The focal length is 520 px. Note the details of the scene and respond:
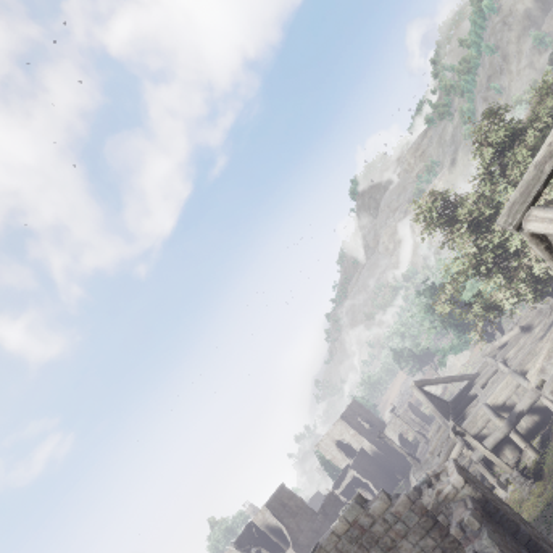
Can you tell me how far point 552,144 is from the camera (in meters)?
8.96

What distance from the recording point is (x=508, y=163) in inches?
786

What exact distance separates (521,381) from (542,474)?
4580 millimetres

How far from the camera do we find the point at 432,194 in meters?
22.4

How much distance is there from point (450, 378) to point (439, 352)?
12.9 meters

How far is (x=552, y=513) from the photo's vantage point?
60.6ft

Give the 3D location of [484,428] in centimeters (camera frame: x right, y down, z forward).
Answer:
(1120, 815, 2566)

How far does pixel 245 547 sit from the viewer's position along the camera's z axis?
45.3m

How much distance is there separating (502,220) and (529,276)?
1273 cm

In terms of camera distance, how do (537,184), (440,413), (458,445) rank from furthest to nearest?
(440,413)
(458,445)
(537,184)

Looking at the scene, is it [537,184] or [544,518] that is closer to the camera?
[537,184]

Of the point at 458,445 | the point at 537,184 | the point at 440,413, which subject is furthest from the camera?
the point at 440,413

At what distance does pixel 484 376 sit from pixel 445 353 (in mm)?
13775

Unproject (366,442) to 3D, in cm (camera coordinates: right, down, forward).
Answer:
(1145, 2079, 6072)

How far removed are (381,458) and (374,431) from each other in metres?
3.89

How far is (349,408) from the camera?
64.5 metres

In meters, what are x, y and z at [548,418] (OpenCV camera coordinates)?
(14.23, 7.40, 24.69)

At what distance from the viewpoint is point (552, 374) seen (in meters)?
10.9

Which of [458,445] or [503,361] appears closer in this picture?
[458,445]

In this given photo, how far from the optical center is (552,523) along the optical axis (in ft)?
59.2

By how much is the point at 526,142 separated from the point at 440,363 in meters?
28.7

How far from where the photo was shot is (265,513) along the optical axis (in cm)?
4766
